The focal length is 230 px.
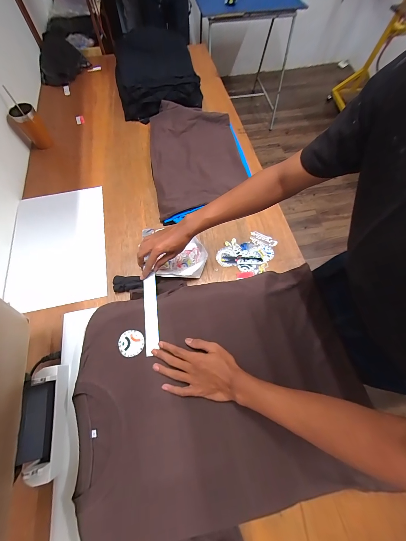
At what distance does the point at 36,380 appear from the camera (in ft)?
1.47

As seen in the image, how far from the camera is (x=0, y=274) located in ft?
2.53

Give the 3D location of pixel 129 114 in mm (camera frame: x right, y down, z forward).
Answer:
(-314, -670, 873)

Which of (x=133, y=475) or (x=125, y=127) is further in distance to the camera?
(x=125, y=127)

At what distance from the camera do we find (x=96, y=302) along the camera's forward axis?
63.8cm

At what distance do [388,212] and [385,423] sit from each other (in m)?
0.26

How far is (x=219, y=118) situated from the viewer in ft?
2.93

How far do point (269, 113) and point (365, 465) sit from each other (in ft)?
8.80

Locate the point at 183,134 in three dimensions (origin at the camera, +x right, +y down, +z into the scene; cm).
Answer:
(-7.9, -55.8, 85.9)

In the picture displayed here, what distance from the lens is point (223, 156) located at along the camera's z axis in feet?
2.65

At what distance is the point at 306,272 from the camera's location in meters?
0.71

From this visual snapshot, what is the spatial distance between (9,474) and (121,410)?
7.27 inches

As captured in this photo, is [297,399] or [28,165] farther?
[28,165]

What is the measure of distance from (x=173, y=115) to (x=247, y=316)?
852 mm

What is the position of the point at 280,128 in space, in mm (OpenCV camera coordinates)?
(735, -1362, 2056)

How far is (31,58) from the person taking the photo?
862 millimetres

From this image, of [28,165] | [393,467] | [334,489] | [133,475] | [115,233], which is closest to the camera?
[393,467]

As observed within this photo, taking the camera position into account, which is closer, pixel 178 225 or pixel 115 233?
pixel 178 225

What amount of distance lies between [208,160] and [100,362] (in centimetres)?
72.7

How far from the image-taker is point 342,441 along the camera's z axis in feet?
1.07

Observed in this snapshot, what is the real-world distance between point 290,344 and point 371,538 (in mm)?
359

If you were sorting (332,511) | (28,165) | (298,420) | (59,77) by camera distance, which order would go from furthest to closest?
(59,77) → (28,165) → (332,511) → (298,420)

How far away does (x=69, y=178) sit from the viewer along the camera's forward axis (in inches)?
35.12
